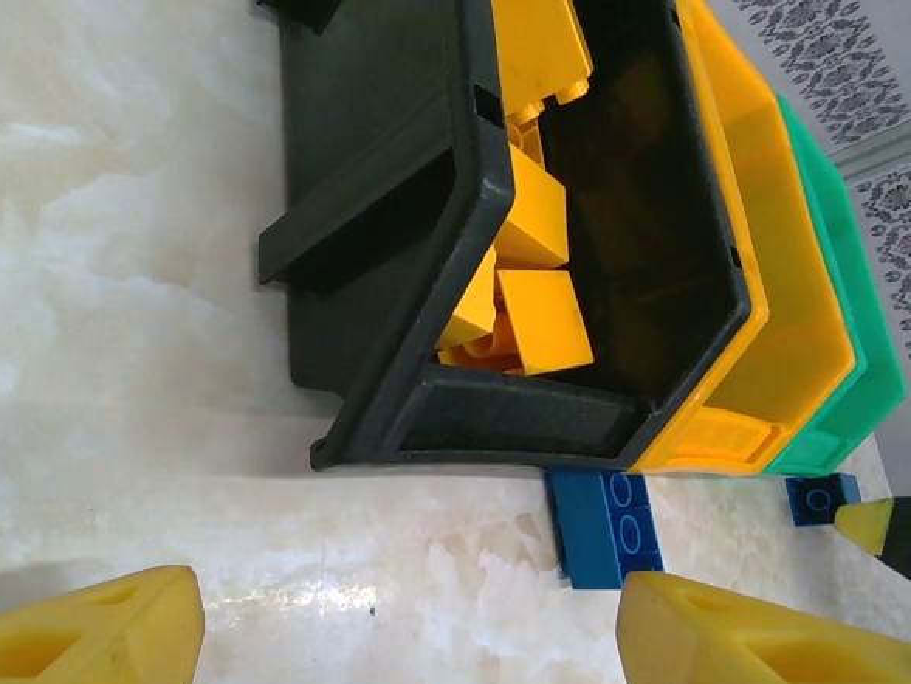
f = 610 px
Q1. Sweeping your eyes across from the left edge, would the flat blue lego located at (609, 525) be seen before or after the midpoint?
A1. after

Q2. Should a planner that only sees the right half of the picture be able to grasp the flat blue lego located at (609, 525)?
A2. yes

